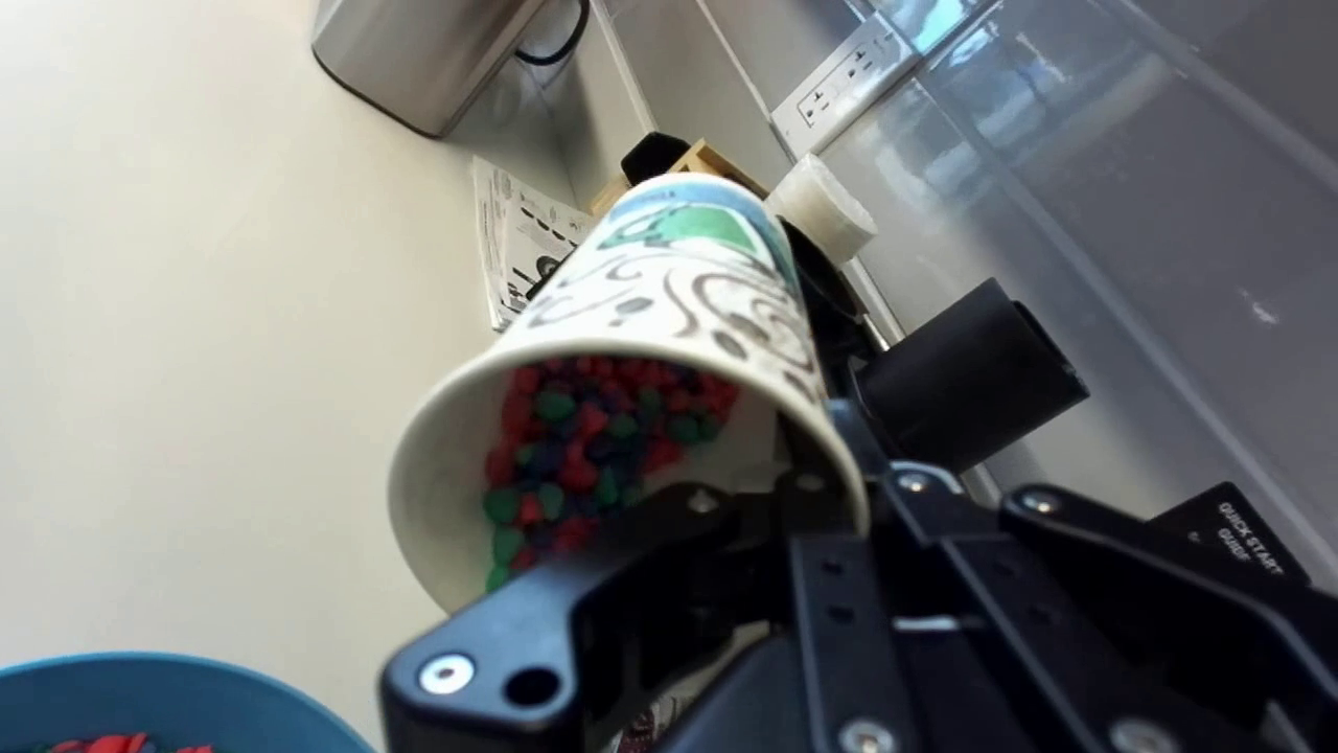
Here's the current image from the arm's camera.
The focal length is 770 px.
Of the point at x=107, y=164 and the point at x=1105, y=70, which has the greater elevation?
The point at x=1105, y=70
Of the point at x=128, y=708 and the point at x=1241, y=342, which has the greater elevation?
The point at x=1241, y=342
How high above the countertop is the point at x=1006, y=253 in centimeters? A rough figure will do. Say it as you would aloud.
Twenty-eight centimetres
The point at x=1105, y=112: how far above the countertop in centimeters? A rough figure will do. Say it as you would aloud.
Thirty-six centimetres
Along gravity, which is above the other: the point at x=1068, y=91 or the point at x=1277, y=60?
The point at x=1277, y=60
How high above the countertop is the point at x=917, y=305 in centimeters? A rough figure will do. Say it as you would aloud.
Twenty-two centimetres
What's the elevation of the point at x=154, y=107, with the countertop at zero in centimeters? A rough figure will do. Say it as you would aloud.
Zero centimetres
